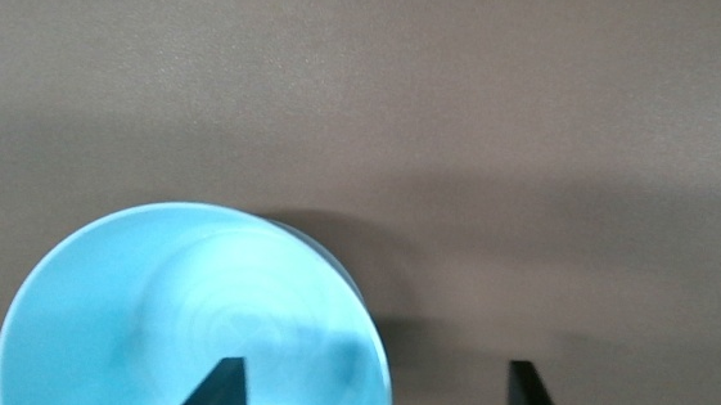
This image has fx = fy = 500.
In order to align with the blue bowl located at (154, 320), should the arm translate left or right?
Left
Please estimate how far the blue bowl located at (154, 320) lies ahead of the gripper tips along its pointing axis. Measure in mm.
About 21 millimetres
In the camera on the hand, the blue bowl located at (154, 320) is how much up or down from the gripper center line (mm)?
Up by 11 millimetres
